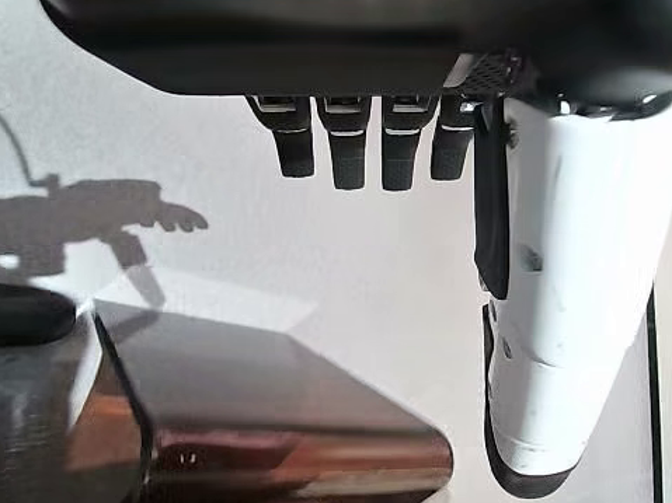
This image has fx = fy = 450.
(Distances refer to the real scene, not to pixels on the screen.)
Query: How far apart, point to point, are pixel (237,345) and pixel (198,470)?
Result: ~267 mm
Query: Distance of pixel (198,470) from the lens?
Result: Close to 273 mm.
Query: Find the depth of pixel (77,114).
Result: Its depth is about 580 mm.
Query: Give me the depth of pixel (630,482).
Result: About 1392 mm.
Query: Does pixel (286,395) fall at a range of less than 600 mm from the camera? Yes or no?
Result: Yes
